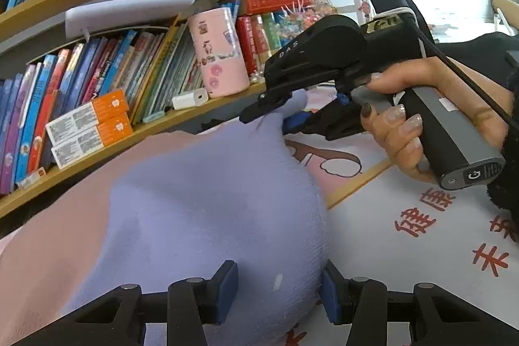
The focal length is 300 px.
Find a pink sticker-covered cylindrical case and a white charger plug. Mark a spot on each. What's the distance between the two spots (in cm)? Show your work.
Pink sticker-covered cylindrical case: at (219, 51), depth ≈ 48.1 cm
White charger plug: at (191, 99), depth ≈ 49.9 cm
Gap across the image ≈ 9.8 cm
Depth gap = 49.9 - 48.1 = 1.8 cm
Distance = √(gap across the image² + depth gap²) = √(9.8² + 1.8²) = 10.0 cm
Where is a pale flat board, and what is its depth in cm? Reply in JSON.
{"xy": [128, 11], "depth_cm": 36.0}
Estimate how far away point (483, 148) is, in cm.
13.7
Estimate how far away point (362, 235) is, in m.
0.20
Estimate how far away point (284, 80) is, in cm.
23.8
